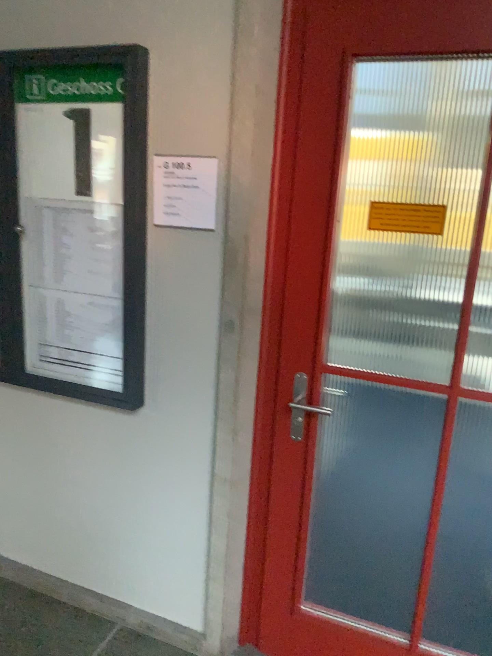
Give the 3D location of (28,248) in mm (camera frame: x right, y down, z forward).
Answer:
(-760, -253, 1905)

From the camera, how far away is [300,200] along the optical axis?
161cm

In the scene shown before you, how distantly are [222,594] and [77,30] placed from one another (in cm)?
193

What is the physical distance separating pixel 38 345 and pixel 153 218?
68 cm

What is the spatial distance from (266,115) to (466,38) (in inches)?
21.0

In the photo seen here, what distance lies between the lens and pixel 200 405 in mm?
1788

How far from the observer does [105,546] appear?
81.3 inches

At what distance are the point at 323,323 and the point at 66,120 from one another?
1.04 m

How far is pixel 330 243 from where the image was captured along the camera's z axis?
5.15 ft

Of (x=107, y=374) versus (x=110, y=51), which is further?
(x=107, y=374)

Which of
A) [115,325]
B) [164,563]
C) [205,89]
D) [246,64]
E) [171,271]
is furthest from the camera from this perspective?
[164,563]

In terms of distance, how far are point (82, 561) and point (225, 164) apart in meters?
1.60

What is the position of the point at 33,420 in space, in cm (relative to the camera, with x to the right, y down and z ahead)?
(-81, 38, 208)

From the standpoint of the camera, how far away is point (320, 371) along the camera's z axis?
5.49 ft

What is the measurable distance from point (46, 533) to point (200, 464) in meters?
0.81

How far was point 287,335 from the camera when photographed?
1.70 metres

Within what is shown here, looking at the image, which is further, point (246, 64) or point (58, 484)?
point (58, 484)

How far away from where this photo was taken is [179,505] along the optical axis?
6.23 feet

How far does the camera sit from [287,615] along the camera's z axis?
6.17ft

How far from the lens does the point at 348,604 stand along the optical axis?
5.94ft

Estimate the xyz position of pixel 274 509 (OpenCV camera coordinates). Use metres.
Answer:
(0.10, 0.64, 1.83)

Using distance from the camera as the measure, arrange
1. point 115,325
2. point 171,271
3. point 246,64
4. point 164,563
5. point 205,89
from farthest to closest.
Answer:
point 164,563 > point 115,325 > point 171,271 > point 205,89 > point 246,64

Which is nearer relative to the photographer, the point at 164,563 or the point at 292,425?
the point at 292,425
